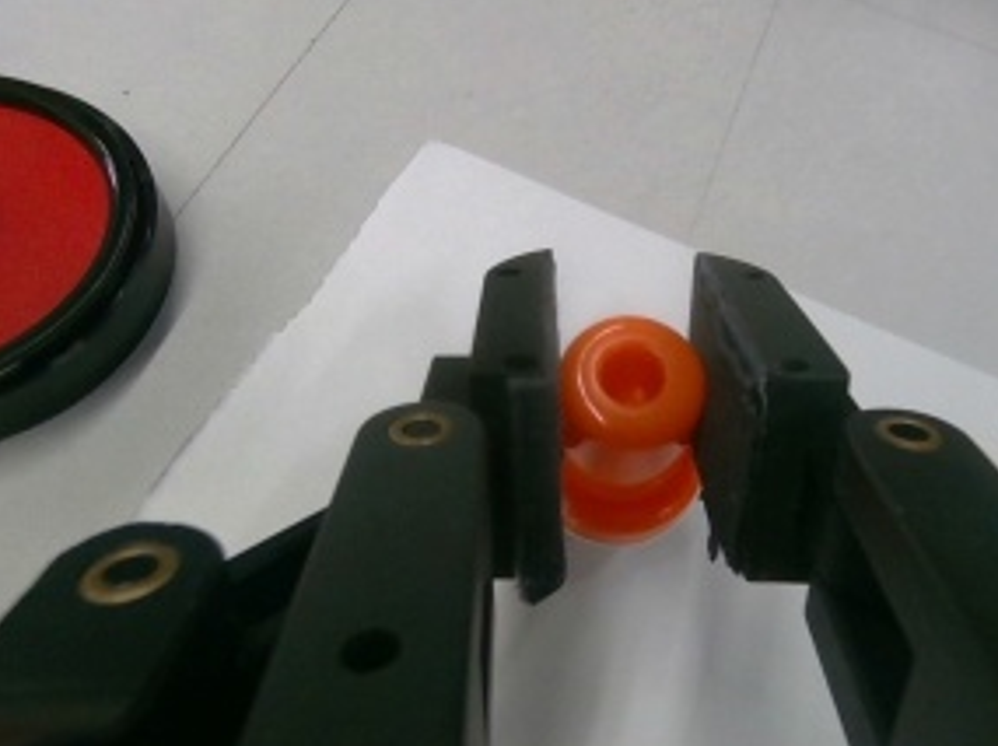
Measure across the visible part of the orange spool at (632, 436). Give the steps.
True span: about 3.1 cm
Opposite edges: (632, 316), (632, 541)
Span in the image = 541 - 316 = 225 px
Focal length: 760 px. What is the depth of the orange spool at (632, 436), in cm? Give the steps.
Depth = focal length * true span / span in the image = 760 * 3.1 / 225 = 10.5 cm
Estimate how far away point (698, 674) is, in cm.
11.7
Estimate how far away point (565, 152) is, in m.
0.160
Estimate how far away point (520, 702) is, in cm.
11.2
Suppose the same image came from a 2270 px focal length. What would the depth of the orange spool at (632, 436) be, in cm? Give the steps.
Depth = focal length * true span / span in the image = 2270 * 3.1 / 225 = 31.3 cm
